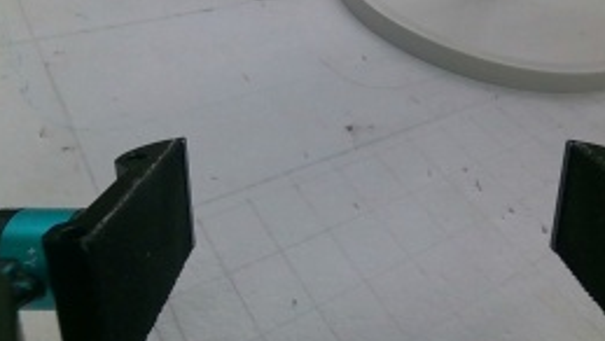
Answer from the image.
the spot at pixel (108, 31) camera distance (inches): 10.2
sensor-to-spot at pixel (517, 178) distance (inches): 8.5
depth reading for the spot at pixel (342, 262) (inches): 7.0
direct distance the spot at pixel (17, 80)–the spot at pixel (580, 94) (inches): 10.9
